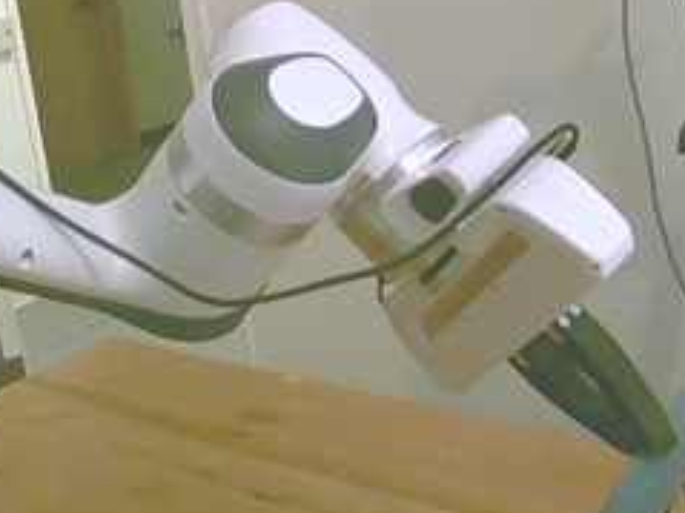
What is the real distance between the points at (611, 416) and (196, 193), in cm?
27.7
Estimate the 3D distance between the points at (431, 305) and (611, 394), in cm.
12.2
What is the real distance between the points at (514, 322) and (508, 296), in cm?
1.9
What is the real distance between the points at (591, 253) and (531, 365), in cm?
12.0
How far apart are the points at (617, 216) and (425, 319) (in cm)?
16.4
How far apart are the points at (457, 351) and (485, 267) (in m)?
0.082
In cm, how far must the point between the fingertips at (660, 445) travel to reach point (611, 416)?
3.1
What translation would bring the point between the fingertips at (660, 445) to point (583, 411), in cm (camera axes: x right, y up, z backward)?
-4.1, 1.7, -1.3
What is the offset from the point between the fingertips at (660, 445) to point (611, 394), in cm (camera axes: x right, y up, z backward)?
-3.2, 3.2, 1.4
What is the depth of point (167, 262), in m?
0.617
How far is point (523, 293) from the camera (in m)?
0.627
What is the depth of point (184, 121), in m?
0.600
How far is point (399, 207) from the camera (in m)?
0.631
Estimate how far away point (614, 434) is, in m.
0.651
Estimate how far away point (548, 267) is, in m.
0.601
